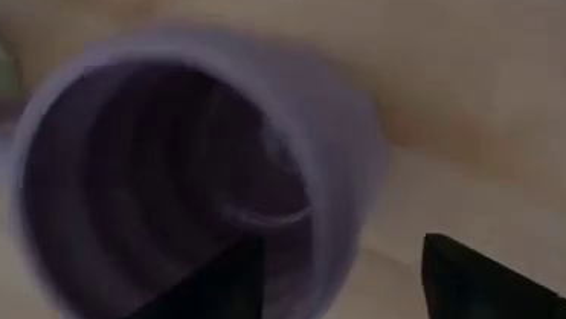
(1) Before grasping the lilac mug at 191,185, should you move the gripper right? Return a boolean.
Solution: false
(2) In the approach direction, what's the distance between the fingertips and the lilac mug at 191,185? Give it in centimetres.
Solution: 6.5
